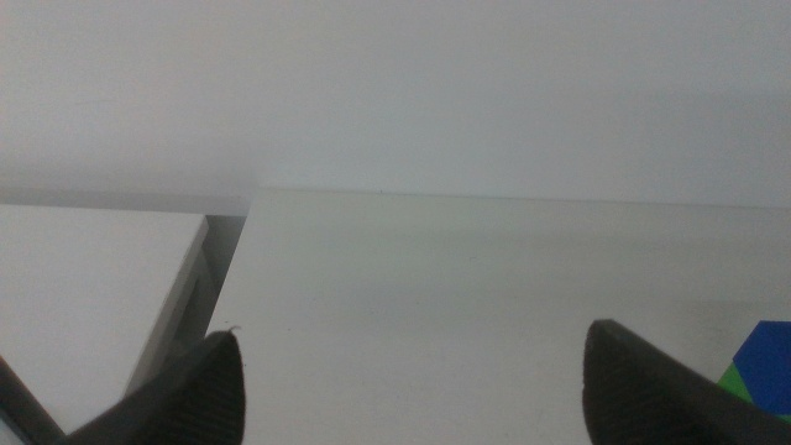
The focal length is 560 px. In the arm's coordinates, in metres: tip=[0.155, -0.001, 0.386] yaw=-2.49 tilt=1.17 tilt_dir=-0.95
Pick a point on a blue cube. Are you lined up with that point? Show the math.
Blue cube: at (770, 364)
Spot straight below the gripper: below the picture
Offset right in the picture ≈ 0.283 m
Offset up in the picture ≈ 0.157 m
Picture right, in the arm's axes = (cos(yaw), sin(yaw)) = (cos(-2.49), sin(-2.49)) = (-0.795, -0.606)
Picture up, in the arm's axes = (-sin(yaw), cos(yaw)) = (0.606, -0.795)
Move = offset right * picture right + offset up * picture up = 0.283 * (-0.795, -0.606) + 0.157 * (0.606, -0.795) = (-0.130, -0.296) m
Target = tip + move = (0.155, -0.001) + (-0.130, -0.296) = (0.025, -0.297) m
Length of the move = sqrt((-0.130)^2 + (-0.296)^2) = 0.323 m
Lined up (within 0.02 m)? 0.323 >= 0.02, so no
